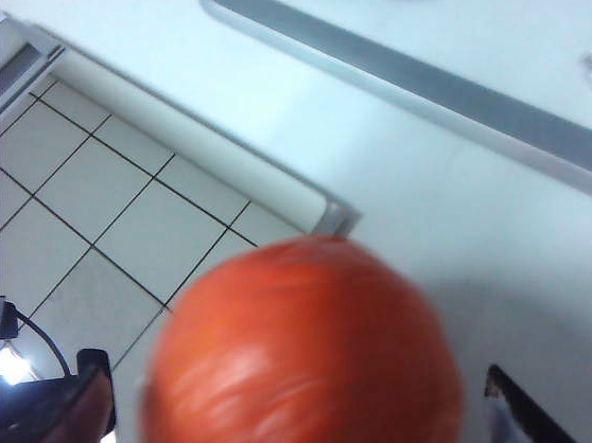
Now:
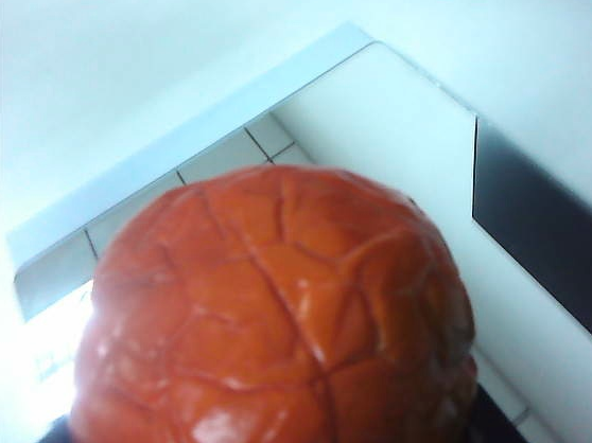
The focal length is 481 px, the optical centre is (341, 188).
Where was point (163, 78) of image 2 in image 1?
out of view
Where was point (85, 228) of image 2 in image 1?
out of view
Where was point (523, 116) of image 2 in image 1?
[134, 48]
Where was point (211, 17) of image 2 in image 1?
out of view
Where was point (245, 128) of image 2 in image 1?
out of view
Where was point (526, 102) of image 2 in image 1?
[137, 37]
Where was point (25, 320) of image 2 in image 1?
out of view
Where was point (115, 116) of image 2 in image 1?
out of view
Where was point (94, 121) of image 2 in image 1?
out of view
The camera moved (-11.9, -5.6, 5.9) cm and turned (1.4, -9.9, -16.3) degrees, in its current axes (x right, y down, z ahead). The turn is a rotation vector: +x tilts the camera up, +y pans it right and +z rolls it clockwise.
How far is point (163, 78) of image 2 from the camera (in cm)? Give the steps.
Match in image 1: out of view, so can't triangulate
Depth ≈ 26.9 cm
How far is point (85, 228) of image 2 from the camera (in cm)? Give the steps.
Match in image 1: out of view, so can't triangulate
Depth ≈ 21.9 cm
